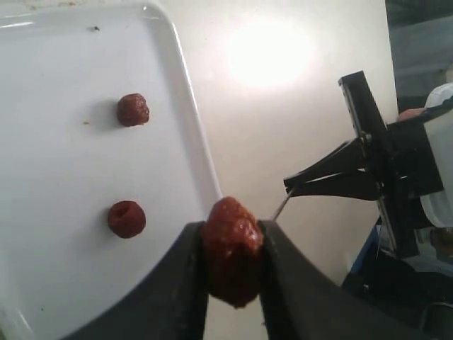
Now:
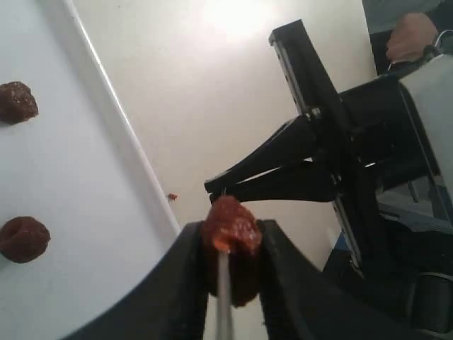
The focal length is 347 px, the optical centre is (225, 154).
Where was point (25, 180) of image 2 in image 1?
[129, 173]
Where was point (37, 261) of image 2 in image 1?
[129, 240]
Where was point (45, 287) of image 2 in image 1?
[132, 263]
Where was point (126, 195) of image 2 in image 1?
[194, 195]
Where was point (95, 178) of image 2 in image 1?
[175, 177]
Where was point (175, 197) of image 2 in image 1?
hidden
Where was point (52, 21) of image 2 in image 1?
[161, 47]
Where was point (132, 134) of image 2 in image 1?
[206, 145]
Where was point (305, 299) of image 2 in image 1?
on the gripper
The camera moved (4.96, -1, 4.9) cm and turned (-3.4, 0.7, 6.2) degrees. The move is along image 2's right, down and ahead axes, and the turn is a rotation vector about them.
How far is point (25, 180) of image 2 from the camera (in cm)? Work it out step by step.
In image 1: (129, 173)
Lens distortion: small
Corrected for the turn = (129, 173) rotated by (3.4, -0.7, -6.2) degrees = (126, 163)
Shift in x = 126 - 25 = 101 px
Pixels from centre = 126 - 225 = -99 px
Depth = (focal length * move right - pixels from centre * move ahead) / shift = (347 * 4.96 - (-99) * 4.9) / 101 = (1721.12 - (-485.1)) / 101 = 2206.22 / 101 = 21.8 cm
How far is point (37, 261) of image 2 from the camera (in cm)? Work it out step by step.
In image 1: (129, 240)
Lens distortion: small
Corrected for the turn = (129, 240) rotated by (3.4, -0.7, -6.2) degrees = (134, 229)
Shift in x = 134 - 37 = 97 px
Pixels from centre = 134 - 225 = -91 px
Depth = (focal length * move right - pixels from centre * move ahead) / shift = (347 * 4.96 - (-91) * 4.9) / 97 = (1721.12 - (-445.9)) / 97 = 2167.02 / 97 = 22.3 cm
